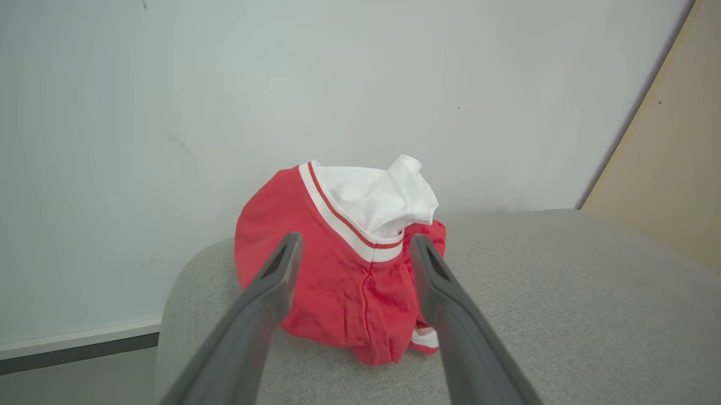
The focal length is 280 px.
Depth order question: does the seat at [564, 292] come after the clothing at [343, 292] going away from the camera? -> Yes
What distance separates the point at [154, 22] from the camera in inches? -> 13 inches
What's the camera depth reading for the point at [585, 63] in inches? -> 26 inches
